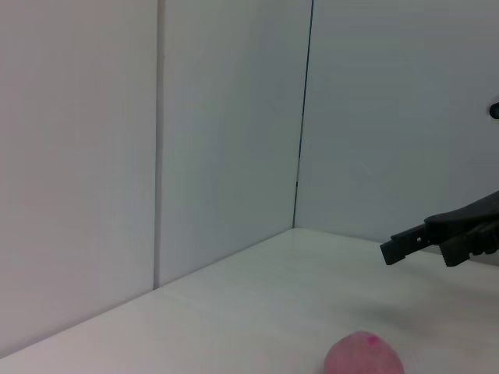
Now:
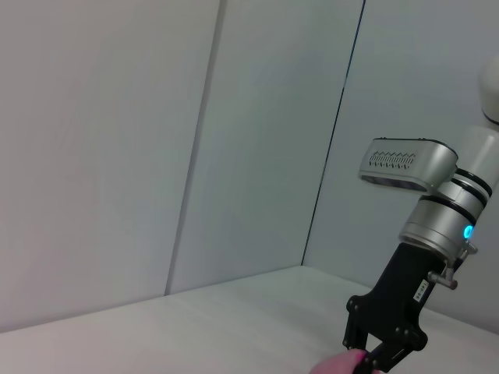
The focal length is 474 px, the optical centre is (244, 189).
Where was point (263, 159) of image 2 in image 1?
[236, 123]
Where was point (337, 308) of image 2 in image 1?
[339, 269]
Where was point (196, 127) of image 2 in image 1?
[155, 99]
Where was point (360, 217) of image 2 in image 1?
[347, 168]
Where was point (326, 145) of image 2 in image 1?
[300, 97]
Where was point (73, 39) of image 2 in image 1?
out of view
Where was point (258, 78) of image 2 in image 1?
[216, 33]
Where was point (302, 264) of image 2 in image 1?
[293, 227]
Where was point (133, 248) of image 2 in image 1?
[109, 246]
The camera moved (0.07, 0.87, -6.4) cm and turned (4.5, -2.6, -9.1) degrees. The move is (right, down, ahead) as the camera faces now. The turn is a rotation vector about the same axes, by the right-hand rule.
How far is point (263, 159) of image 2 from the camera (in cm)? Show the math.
In image 1: (236, 123)
Lens distortion: small
Without the rotation = (236, 123) rotated by (-4.5, 2.6, 9.1) degrees = (265, 162)
Parallax in y = 162 - 159 = 3 px, too small to triangulate
Depth ≈ 77.1 cm
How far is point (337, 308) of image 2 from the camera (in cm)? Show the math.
In image 1: (339, 269)
Lens distortion: small
Without the rotation = (339, 269) rotated by (-4.5, 2.6, 9.1) degrees = (346, 325)
Parallax in y = 325 - 308 = 17 px
Pixels from centre = 325 - 189 = 136 px
Depth = (focal length * move down - pixels from centre * move ahead) / parallax = (474 * 0.87 - 136 * (-6.4)) / 17 = (412.38 - (-870.4)) / 17 = 1282.78 / 17 = 75.5 cm
